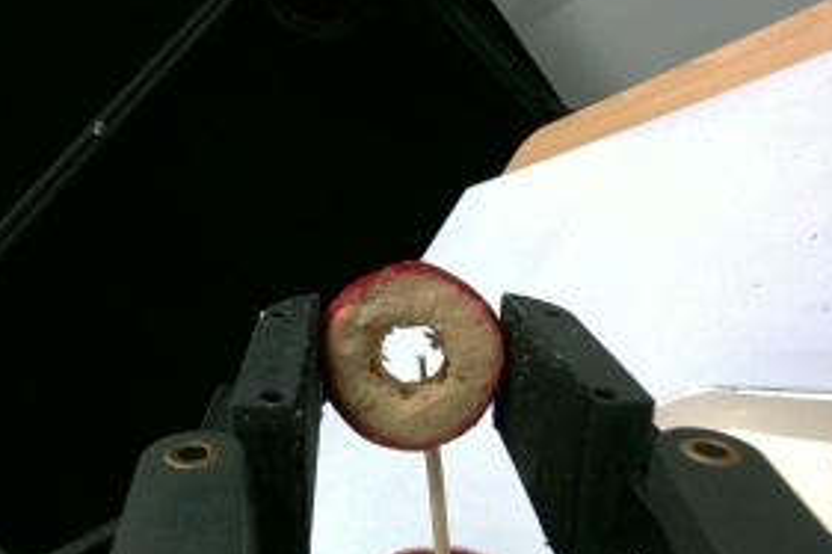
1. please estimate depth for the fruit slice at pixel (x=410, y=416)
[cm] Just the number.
8.4
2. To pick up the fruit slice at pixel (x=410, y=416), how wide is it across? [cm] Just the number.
2.3
